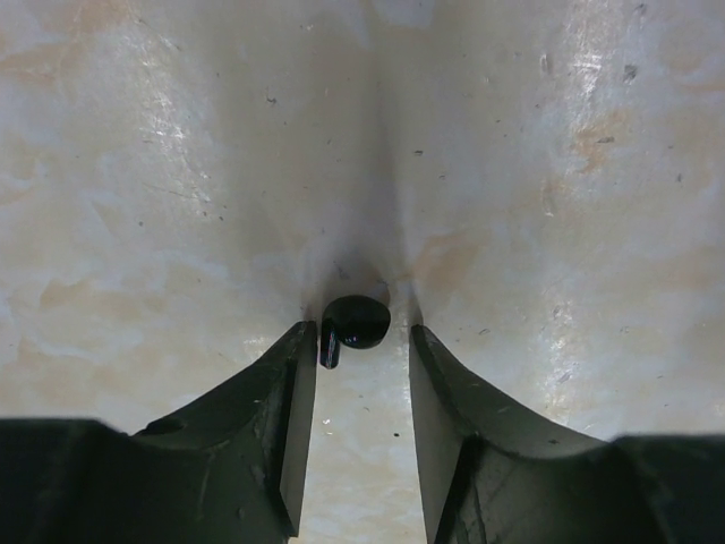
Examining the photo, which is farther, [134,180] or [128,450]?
[134,180]

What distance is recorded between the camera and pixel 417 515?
0.695 feet

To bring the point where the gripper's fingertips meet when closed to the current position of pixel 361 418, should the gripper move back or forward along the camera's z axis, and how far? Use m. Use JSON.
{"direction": "forward", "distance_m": 0.027}

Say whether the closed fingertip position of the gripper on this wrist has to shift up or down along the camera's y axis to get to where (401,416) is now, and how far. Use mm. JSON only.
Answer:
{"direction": "down", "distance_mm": 32}

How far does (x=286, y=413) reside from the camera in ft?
0.314

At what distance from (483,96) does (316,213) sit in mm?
49

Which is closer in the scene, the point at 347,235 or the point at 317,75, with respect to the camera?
the point at 317,75

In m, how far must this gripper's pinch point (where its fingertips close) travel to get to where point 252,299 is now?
0.034

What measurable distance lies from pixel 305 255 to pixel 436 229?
1.44 inches

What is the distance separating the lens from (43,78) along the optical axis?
0.365ft

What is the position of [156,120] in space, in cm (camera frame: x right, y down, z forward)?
(-4.9, -3.6, 11.6)

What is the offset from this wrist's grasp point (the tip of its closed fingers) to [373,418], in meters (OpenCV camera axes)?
(0.005, 0.033, 0.026)

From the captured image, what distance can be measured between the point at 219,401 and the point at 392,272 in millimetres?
65

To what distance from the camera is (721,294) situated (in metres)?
0.136

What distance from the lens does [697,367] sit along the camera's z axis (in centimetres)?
15.3

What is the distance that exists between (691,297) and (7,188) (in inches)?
7.47

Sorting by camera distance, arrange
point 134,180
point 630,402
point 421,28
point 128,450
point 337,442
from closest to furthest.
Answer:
point 128,450 → point 421,28 → point 134,180 → point 630,402 → point 337,442

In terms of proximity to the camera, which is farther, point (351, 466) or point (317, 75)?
point (351, 466)

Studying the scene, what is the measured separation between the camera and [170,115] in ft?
0.376

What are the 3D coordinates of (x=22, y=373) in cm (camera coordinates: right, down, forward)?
(-12.1, 3.6, 17.2)

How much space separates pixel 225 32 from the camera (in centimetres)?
10.4

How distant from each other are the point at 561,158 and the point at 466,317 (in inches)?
2.08

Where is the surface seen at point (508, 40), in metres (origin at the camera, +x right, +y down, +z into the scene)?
(0.030, -0.048, 0.102)

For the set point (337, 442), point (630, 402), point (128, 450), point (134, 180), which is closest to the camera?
point (128, 450)

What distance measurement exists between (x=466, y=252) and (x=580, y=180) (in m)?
0.033

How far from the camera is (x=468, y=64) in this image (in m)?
0.105

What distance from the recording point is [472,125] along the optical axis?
0.369 feet
